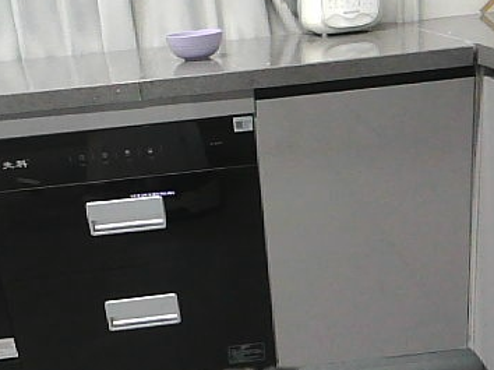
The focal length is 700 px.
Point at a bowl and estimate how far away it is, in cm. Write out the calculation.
Position in the image: (194, 45)
Opposite edges: (170, 48), (220, 42)
Size in pixels = √((220 - 170)² + (48 - 42)²) = 50 px
Physical size ≈ 11.3 cm
Distance from the camera = focal length × physical size / size in pixels = 700 × 11.3 / 50 = 158.2 cm
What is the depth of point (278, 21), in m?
1.988
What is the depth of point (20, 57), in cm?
196.0
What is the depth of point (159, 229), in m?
1.519
